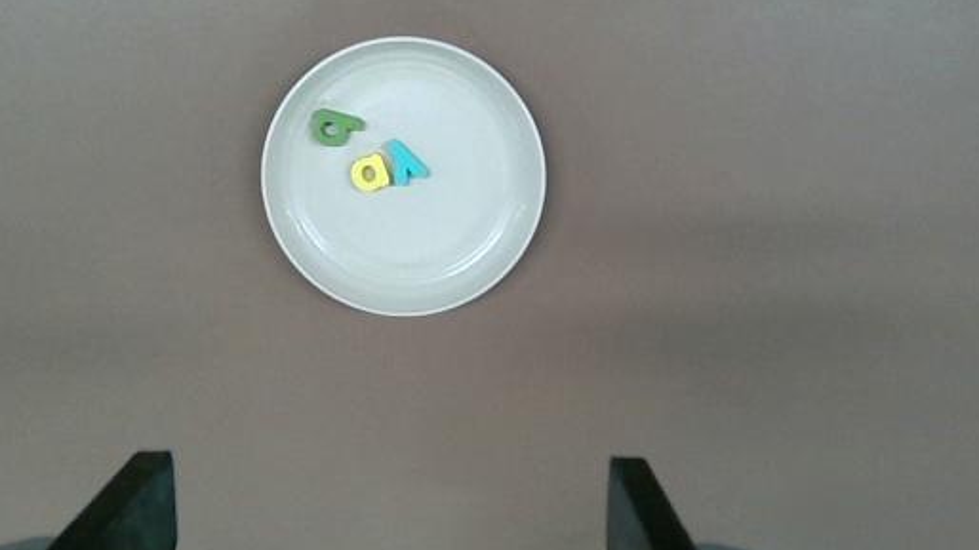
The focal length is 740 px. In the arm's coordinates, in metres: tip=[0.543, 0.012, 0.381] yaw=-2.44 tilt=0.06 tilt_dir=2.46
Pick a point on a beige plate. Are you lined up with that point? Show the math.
Beige plate: at (425, 248)
Going straight down, the gripper lands at: (421, 197)
Error right in the image ≈ 0.003 m
Error up in the image ≈ -0.039 m
Image right, in the arm's axes = (cos(yaw), sin(yaw)) = (cos(-2.44), sin(-2.44)) = (-0.764, -0.645)
Image up, in the arm's axes = (-sin(yaw), cos(yaw)) = (0.645, -0.764)
Move = error right × image right + error up × image up = 0.003 × (-0.764, -0.645) + (-0.039) × (0.645, -0.764) = (-0.027, 0.028) m
Goal = tip + move = (0.543, 0.012) + (-0.027, 0.028) = (0.516, 0.040) m
Distance to move = √((-0.027)² + 0.028²) = 0.039 m
Lined up (within 0.02 m)? 0.039 ≥ 0.02, so no
